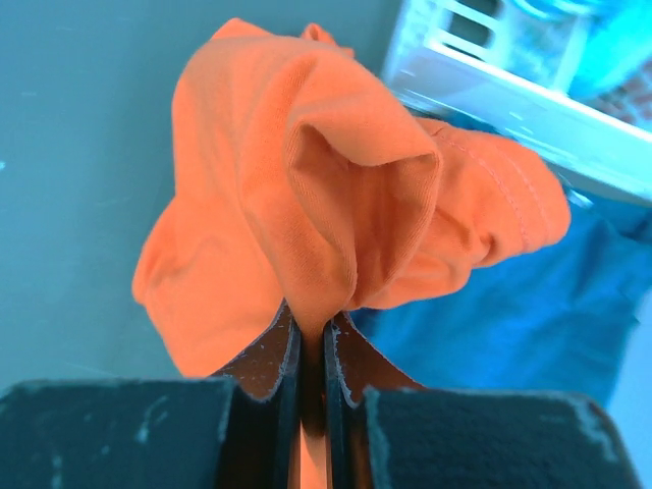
Camera distance of the point at (535, 36)?
approx. 266 mm
How far from the point at (175, 83) is the point at (421, 178)?
approx. 223 mm
I want to know how far the point at (560, 360) is from the camera.
approx. 311 mm
How far does the camera sit from the point at (62, 139)?
approx. 263 mm
